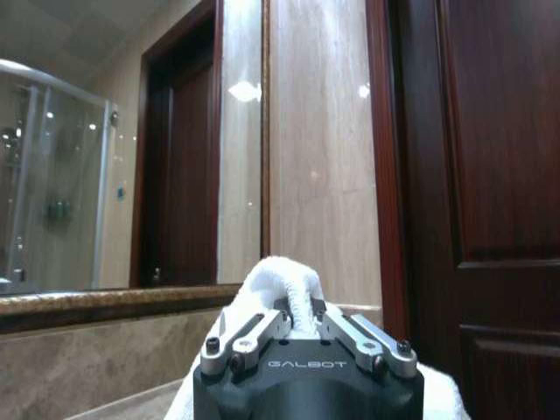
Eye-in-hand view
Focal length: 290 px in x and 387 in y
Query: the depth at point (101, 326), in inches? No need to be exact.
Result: Estimated at 22 inches.
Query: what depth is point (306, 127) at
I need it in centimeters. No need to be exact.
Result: I'd say 110 centimeters.
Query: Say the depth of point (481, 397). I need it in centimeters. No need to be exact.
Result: Its depth is about 78 centimeters.
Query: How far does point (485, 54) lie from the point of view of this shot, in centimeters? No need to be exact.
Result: 86 centimeters.
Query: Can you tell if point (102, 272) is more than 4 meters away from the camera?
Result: nope
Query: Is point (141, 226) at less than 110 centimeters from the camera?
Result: nope
